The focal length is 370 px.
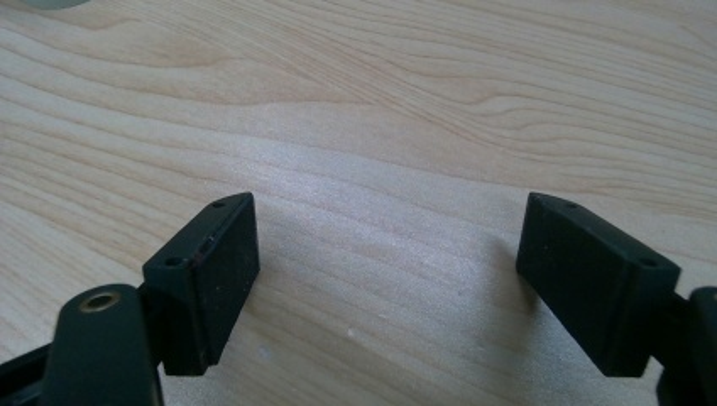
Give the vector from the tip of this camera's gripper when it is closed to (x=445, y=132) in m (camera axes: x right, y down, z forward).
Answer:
(0.021, -0.030, 0.013)

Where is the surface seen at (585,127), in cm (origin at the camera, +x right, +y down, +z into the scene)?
(7.9, -2.6, 12.6)

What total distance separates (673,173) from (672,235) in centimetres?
2.3

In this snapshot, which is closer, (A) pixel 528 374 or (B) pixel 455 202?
(A) pixel 528 374

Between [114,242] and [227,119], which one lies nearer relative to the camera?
[114,242]

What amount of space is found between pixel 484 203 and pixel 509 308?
3.2 centimetres

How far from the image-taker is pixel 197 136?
125mm

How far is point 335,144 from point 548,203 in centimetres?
6.8

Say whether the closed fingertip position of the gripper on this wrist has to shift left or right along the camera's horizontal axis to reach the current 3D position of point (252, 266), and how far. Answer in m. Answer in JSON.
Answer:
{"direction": "left", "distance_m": 0.036}

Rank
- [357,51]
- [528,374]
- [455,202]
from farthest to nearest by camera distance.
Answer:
[357,51] → [455,202] → [528,374]

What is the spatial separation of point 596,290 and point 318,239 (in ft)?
0.224

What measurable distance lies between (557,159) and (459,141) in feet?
0.106

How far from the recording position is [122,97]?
0.133m

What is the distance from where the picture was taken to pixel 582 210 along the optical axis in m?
0.079

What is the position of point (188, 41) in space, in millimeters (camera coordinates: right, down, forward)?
(-68, -65, 147)

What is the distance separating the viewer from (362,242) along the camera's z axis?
4.20 inches

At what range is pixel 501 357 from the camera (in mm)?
92

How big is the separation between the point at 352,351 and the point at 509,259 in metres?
0.051

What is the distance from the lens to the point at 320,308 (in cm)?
9.8

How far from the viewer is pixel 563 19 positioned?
0.500ft

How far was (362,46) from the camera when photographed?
145 millimetres

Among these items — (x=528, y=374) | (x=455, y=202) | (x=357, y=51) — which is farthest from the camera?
(x=357, y=51)

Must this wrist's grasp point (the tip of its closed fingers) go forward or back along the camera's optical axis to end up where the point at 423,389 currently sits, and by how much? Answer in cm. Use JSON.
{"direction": "back", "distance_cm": 2.3}

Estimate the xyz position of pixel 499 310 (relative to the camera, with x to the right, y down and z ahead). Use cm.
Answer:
(3.8, 2.9, 9.8)

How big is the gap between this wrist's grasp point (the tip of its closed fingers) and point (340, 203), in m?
0.015

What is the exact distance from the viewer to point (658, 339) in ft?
0.201

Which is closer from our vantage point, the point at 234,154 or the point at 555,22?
the point at 234,154
